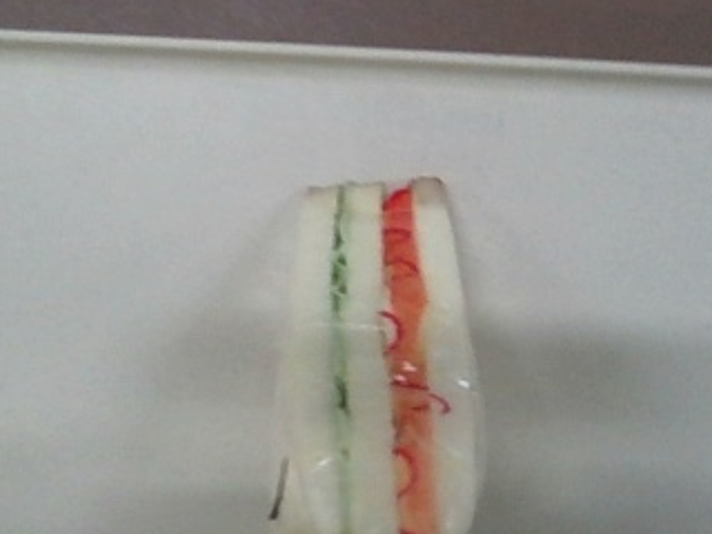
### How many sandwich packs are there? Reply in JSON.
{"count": 1}

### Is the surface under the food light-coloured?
Yes, the surface is light grey or white.

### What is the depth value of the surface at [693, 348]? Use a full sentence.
As far as I can tell, the surface at [693, 348] is 0.301 metres from the camera.

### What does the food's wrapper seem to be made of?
It seems to be made of clear plastic.

